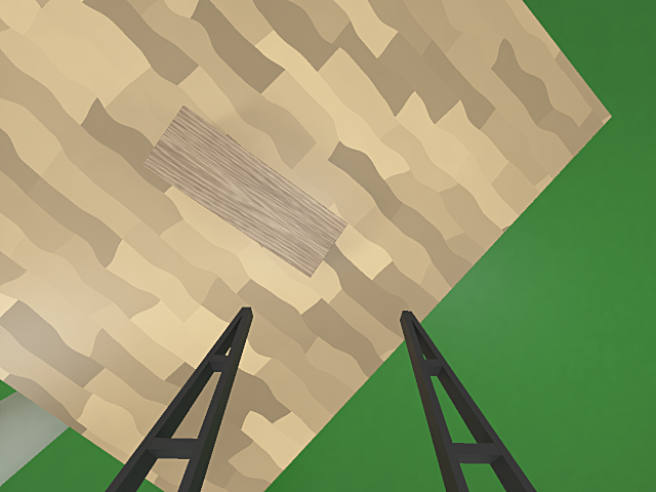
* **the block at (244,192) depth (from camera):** 21.3 cm
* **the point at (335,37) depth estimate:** 25.4 cm
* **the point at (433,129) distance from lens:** 27.1 cm
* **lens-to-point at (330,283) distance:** 27.4 cm
